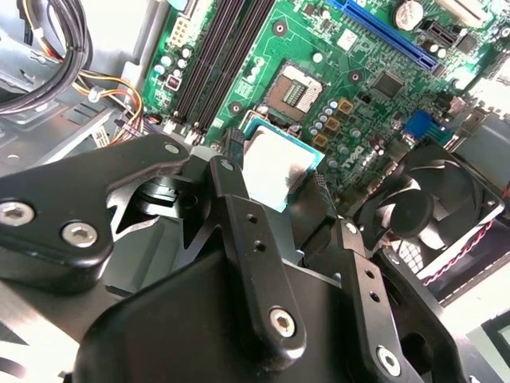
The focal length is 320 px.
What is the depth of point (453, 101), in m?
0.252
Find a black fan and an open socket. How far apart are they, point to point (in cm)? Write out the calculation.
Black fan: pixel (431, 199), depth ≈ 21.0 cm
Open socket: pixel (296, 90), depth ≈ 27.2 cm
Difference across the image ≈ 12.3 cm
Depth difference = 27.2 − 21.0 = 6.2 cm
Straight-line distance = √(difference across the image² + depth difference²) = √(12.3² + 6.2²) = 13.8 cm
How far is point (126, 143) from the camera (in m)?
0.098
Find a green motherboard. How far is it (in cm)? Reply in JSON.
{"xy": [363, 120], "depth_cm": 28.5}
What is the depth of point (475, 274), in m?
0.179
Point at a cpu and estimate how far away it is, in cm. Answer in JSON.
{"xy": [276, 169], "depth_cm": 14.8}
